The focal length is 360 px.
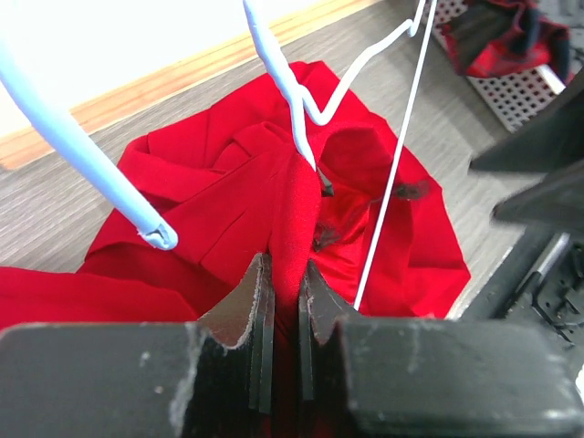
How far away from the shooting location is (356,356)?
0.034 m

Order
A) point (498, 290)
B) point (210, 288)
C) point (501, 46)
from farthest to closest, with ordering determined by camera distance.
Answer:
point (498, 290), point (501, 46), point (210, 288)

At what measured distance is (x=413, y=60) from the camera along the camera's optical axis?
18.58 inches

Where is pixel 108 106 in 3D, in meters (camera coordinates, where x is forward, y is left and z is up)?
(0.317, 0.165, 0.102)

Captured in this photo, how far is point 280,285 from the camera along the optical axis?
0.110 metres

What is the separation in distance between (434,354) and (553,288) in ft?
1.632

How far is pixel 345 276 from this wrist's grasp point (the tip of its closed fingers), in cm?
20.2

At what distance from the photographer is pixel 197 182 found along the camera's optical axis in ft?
1.040

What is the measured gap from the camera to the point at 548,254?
17.64 inches

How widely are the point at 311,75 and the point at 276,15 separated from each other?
70 millimetres

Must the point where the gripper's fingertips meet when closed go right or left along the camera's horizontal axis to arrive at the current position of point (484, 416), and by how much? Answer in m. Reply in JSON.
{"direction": "right", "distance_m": 0.019}

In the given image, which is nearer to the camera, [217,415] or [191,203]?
[217,415]

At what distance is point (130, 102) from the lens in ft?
1.091

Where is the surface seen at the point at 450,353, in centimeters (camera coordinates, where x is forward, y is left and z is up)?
(3.3, -1.5, -1.2)

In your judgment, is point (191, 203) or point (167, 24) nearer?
point (191, 203)

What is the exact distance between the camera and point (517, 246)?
1.451 feet

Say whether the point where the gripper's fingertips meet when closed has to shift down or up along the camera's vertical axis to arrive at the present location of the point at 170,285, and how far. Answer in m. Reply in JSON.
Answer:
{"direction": "down", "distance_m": 0.034}

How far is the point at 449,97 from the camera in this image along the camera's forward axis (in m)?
0.471

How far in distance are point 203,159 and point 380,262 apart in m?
0.204

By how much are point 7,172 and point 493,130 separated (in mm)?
550

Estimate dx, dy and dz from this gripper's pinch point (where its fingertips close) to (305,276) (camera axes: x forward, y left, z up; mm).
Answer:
(-34, -7, 1)

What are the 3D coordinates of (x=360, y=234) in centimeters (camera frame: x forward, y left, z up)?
(35.6, -6.7, -1.4)

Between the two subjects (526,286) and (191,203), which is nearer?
(191,203)

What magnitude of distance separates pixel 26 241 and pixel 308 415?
0.320 meters

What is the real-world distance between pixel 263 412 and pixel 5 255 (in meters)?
0.317

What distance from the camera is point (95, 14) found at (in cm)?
36.4

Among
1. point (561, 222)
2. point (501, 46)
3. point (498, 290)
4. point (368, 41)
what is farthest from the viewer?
point (368, 41)
